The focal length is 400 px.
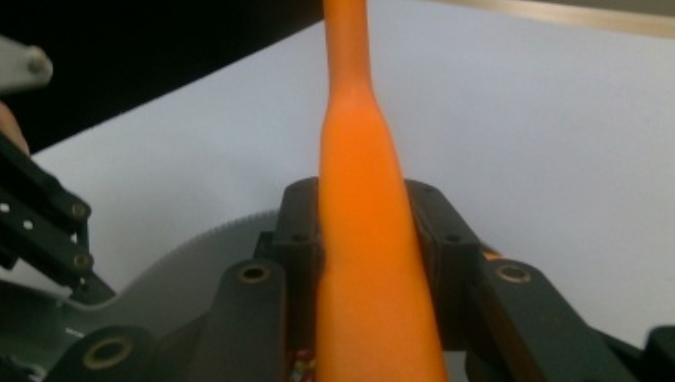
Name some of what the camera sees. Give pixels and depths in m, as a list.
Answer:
- orange spatula (366, 271): 0.080 m

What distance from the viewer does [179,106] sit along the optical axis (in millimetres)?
339

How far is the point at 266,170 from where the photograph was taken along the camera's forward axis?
0.835 ft

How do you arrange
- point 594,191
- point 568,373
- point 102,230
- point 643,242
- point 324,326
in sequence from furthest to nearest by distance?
point 102,230 → point 594,191 → point 643,242 → point 324,326 → point 568,373

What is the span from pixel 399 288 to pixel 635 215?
171mm

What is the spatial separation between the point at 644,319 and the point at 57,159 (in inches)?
14.70

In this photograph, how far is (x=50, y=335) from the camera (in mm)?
137

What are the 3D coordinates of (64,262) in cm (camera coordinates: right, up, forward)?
(-10.8, -2.8, 15.2)

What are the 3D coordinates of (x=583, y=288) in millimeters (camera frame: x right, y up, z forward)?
(101, -40, 166)

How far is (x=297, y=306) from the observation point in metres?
0.08

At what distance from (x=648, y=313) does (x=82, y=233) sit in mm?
230

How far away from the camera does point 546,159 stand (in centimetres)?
22.7

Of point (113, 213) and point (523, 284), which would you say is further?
point (113, 213)

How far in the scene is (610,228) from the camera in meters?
0.19

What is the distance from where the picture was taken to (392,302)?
7.5 cm

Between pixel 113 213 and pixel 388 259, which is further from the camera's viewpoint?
pixel 113 213

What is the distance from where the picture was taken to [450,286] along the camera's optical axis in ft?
0.26

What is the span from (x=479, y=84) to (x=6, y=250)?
300mm
